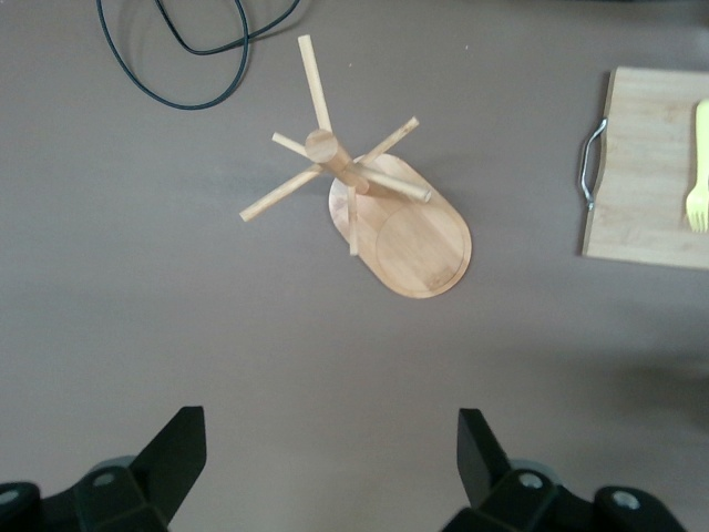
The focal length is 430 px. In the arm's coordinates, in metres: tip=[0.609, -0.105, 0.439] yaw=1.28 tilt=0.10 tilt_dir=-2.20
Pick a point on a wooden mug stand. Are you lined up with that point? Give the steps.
Wooden mug stand: pixel (394, 221)
Spot straight below the gripper: (381, 297)
Error right in the picture: about 0.021 m
Error up in the picture: about 0.105 m
Picture right, in the arm's axes = (cos(yaw), sin(yaw)) = (cos(1.28), sin(1.28)) = (0.287, 0.958)
Picture up, in the arm's axes = (-sin(yaw), cos(yaw)) = (-0.958, 0.287)
Move = error right * picture right + error up * picture up = 0.021 * (0.287, 0.958) + 0.105 * (-0.958, 0.287) = (-0.095, 0.050) m
Target = tip + move = (0.609, -0.105) + (-0.095, 0.050) = (0.514, -0.055) m
Distance to move = sqrt((-0.095)^2 + 0.050^2) = 0.107 m
Lined up (within 0.02 m)? 0.107 >= 0.02, so no
